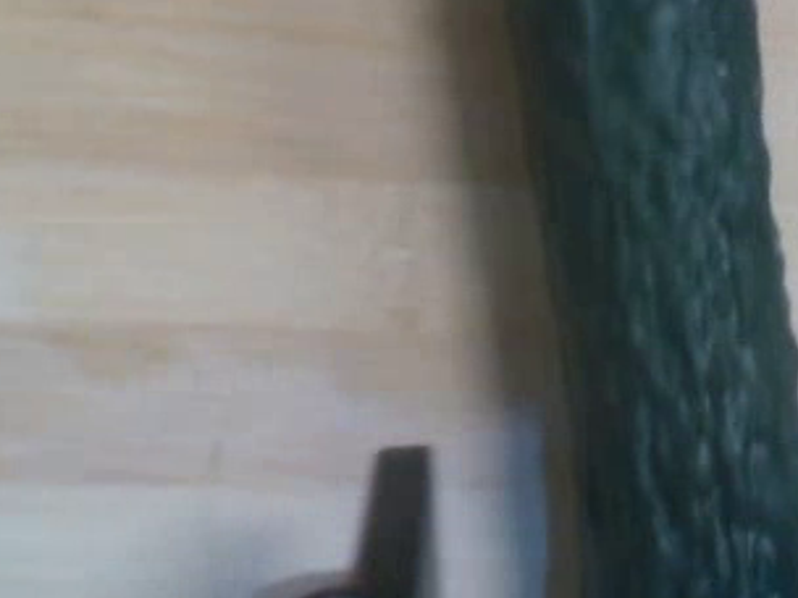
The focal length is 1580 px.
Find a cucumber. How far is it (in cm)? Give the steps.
Position in the image: (660, 171)
Endpoints: (538, 176), (764, 145)
Apparent span = √((764 - 538)² + (176 - 145)²) = 228 px
True span ≈ 3.2 cm
Distance = focal length · true span / apparent span = 1580 · 3.2 / 228 = 22.2 cm
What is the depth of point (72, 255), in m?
0.240
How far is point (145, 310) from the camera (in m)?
0.239
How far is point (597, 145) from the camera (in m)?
0.215
